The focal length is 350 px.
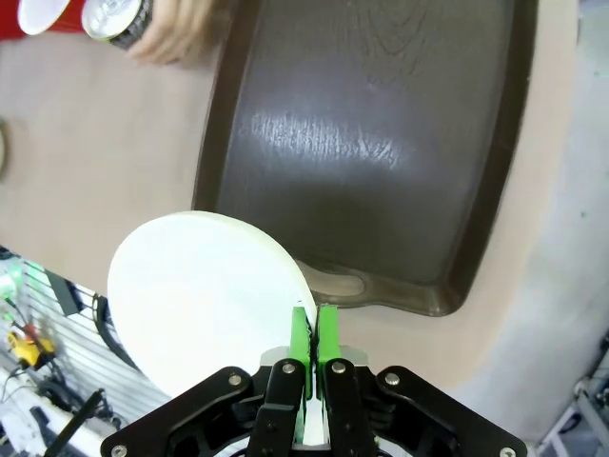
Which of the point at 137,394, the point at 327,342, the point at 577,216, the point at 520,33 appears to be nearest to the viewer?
the point at 327,342

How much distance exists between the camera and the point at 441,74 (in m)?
0.287

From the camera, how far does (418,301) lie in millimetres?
337

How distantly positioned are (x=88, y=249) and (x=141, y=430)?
0.406m

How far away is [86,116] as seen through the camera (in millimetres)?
345

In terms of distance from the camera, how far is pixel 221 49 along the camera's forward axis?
282mm

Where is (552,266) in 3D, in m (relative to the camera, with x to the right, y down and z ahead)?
(1.029, 0.127, 1.205)

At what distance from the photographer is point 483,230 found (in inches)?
11.92

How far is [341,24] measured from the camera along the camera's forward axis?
28.6 cm

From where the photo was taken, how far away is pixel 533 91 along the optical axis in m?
0.281

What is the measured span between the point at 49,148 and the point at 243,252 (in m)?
0.407

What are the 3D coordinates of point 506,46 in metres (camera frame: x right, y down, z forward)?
(0.197, -0.190, 0.268)

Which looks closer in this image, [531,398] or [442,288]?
[442,288]

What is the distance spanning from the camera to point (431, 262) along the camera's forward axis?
33.8cm

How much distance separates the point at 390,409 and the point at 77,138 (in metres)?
0.445

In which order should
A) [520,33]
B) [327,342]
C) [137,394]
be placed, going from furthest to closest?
[137,394], [520,33], [327,342]

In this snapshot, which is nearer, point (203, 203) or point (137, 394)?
point (203, 203)

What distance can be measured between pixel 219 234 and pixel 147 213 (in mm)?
269

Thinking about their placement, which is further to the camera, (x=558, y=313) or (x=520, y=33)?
(x=558, y=313)

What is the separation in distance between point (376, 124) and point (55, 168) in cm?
40.8

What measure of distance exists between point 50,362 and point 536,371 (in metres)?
1.916

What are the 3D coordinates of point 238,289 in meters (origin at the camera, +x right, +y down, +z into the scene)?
(-0.034, 0.025, 0.159)

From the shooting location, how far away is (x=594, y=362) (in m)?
1.285
